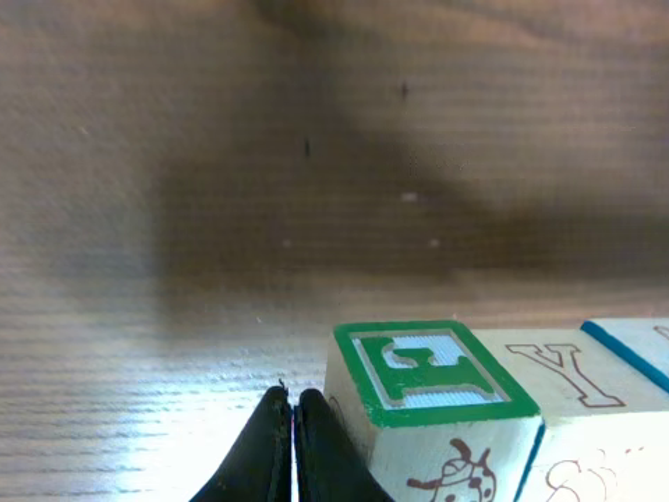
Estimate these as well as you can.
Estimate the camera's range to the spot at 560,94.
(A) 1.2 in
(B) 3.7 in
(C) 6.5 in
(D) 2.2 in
(C) 6.5 in
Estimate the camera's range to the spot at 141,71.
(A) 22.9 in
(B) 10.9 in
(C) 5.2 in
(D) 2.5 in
(C) 5.2 in
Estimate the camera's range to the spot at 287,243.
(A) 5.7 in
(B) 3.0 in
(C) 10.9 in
(A) 5.7 in
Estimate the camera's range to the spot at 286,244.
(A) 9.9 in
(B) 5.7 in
(B) 5.7 in
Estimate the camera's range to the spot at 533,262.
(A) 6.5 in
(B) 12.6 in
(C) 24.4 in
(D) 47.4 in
(A) 6.5 in
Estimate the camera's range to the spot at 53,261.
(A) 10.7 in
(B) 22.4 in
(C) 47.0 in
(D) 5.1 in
(D) 5.1 in
